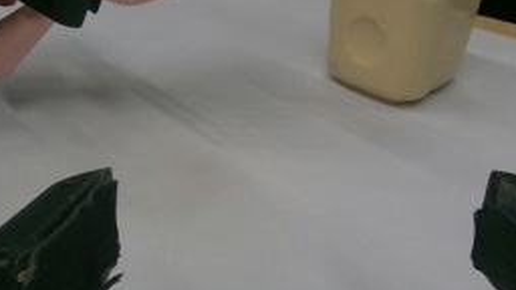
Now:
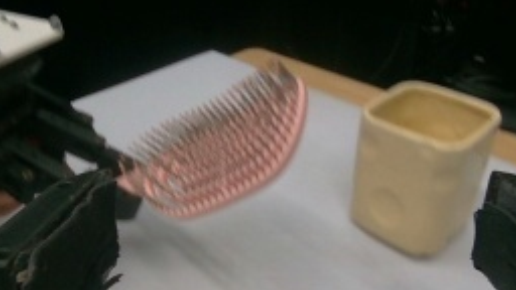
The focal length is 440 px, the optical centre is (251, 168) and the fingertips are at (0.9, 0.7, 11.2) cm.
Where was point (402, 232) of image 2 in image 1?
[383, 73]
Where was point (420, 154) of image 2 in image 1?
out of view
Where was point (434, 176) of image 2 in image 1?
out of view
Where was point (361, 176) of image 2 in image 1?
[338, 6]
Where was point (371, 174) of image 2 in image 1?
[348, 1]
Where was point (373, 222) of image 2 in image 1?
[351, 65]
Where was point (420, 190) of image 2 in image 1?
[404, 5]
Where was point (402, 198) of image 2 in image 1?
[382, 24]
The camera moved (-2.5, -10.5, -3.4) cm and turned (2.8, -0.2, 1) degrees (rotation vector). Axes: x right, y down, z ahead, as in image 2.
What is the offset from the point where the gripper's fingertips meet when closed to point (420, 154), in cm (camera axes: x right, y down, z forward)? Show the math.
In image 1: out of view, so can't triangulate
Estimated depth ≈ 29.4 cm
Right of the camera = (x - centre x) · depth / focal length = (420 - 251) · 29.4 / 440 = 11.3 cm
Down from the camera = (y - centre y) · depth / focal length = (154 - 168) · 29.4 / 440 = -0.9 cm
Offset = (right, down, depth) - fingertips = (11.3, -0.9, 29.4) - (0.9, 0.7, 11.2) = (10.4, -1.6, 18.2) cm
Would the fingertips close on that exact spot? no
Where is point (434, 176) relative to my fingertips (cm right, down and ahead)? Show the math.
In image 1: out of view, so can't triangulate
Estimated depth ≈ 29.6 cm
Right of the camera = (x - centre x) · depth / focal length = (434 - 251) · 29.6 / 440 = 12.3 cm
Down from the camera = (y - centre y) · depth / focal length = (176 - 168) · 29.6 / 440 = 0.5 cm
Offset = (right, down, depth) - fingertips = (12.3, 0.5, 29.6) - (0.9, 0.7, 11.2) = (11.4, -0.2, 18.4) cm
Would the fingertips close on that exact spot? no
